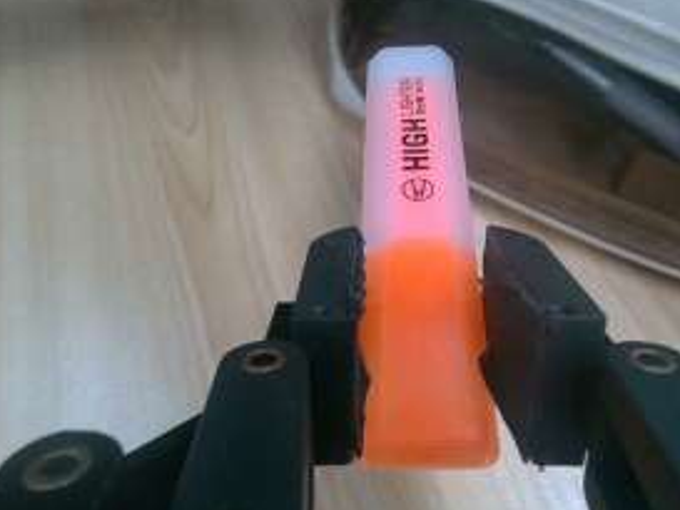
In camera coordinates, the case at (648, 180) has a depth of 0.17 meters.
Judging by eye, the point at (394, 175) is 0.10 meters from the camera.
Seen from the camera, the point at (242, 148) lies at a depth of 0.22 meters.
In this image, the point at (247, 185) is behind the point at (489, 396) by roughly 0.14 meters.
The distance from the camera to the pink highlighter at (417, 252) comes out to 0.09 meters.
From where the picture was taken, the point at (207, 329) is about 0.18 meters away.
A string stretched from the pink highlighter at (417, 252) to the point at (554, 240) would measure 0.11 meters.
